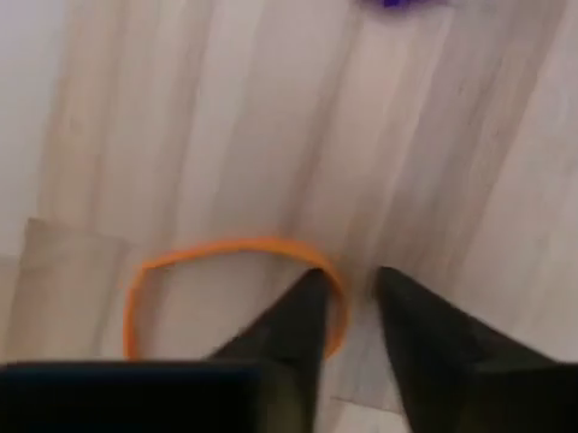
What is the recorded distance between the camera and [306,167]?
0.311 ft

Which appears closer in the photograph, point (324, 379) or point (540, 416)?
point (540, 416)

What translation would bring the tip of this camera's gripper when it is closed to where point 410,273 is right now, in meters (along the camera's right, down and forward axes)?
(0.013, -0.005, -0.010)

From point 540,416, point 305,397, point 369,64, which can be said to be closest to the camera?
point 540,416

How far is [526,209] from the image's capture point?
94mm

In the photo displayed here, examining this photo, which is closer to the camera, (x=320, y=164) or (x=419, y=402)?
(x=419, y=402)

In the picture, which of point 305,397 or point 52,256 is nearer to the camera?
point 305,397

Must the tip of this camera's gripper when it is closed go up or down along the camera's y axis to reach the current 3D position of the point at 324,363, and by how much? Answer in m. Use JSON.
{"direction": "down", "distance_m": 0.020}

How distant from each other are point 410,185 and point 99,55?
0.259ft

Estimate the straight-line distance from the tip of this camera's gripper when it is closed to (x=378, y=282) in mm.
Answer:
11

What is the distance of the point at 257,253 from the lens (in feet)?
0.33

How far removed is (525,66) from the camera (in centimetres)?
8.9

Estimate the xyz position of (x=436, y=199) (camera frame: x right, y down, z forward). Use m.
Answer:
(0.037, -0.004, 0.095)

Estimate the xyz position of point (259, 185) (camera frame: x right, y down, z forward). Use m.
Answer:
(-0.007, -0.007, 0.096)

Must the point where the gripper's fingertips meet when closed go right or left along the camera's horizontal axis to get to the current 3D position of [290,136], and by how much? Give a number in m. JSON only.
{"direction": "left", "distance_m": 0.018}

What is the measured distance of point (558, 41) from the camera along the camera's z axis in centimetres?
8.7

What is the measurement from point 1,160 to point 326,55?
0.08 m

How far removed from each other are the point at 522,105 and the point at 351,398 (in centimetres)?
8.8

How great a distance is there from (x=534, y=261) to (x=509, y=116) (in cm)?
3.8

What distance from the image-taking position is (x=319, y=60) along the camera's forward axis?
9.0 cm

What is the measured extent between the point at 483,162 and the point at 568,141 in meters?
0.02

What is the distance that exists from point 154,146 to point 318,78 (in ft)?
0.14

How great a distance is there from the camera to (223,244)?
0.324ft

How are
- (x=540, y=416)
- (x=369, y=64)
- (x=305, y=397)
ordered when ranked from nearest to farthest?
1. (x=540, y=416)
2. (x=305, y=397)
3. (x=369, y=64)

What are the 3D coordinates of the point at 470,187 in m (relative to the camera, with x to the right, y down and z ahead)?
(0.045, -0.007, 0.094)

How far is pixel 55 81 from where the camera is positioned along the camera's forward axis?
0.09m

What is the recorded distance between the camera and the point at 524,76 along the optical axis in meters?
0.09
